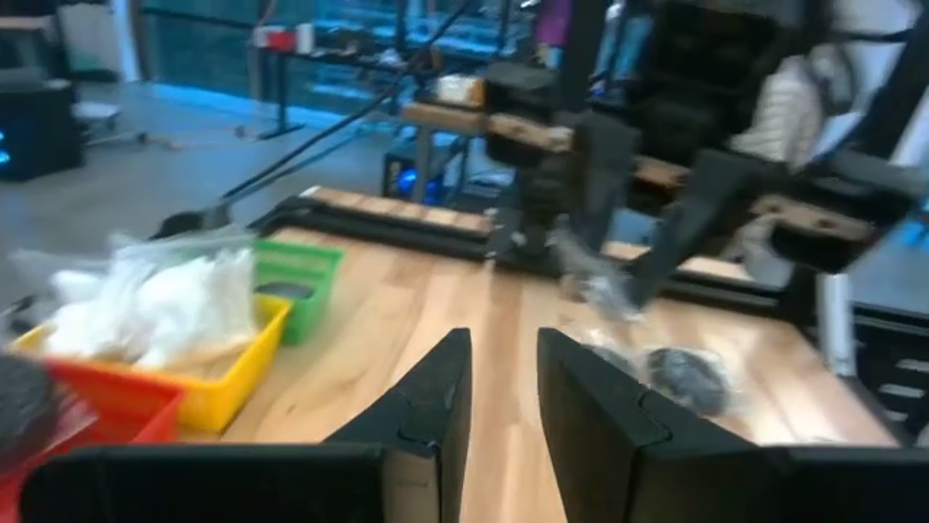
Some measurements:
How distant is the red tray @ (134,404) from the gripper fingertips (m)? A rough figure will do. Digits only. 0.32
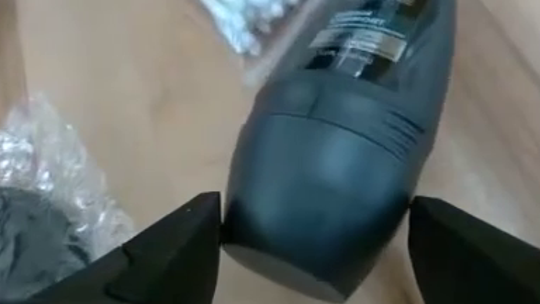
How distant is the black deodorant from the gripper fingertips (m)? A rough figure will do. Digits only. 0.02
